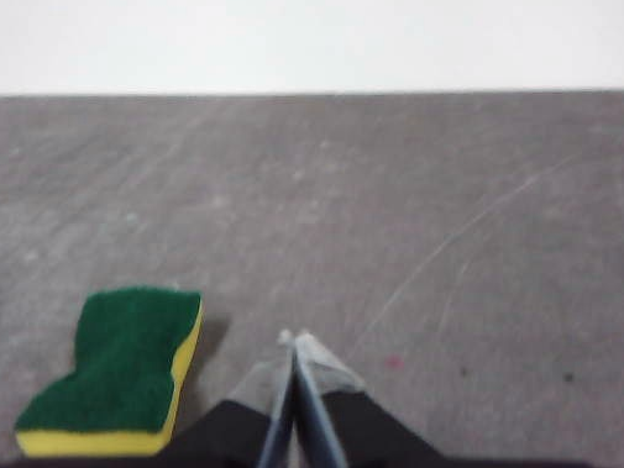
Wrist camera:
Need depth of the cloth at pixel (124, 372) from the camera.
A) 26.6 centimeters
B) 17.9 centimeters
A)
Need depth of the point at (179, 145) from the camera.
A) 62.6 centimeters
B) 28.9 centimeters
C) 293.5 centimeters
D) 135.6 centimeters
A)
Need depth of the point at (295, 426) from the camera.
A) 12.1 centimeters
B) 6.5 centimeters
A)
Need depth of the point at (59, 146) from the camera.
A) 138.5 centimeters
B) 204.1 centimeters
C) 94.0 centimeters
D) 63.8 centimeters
D)
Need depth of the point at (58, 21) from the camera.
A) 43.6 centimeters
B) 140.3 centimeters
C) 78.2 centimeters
C)
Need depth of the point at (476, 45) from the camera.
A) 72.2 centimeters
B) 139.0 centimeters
A)
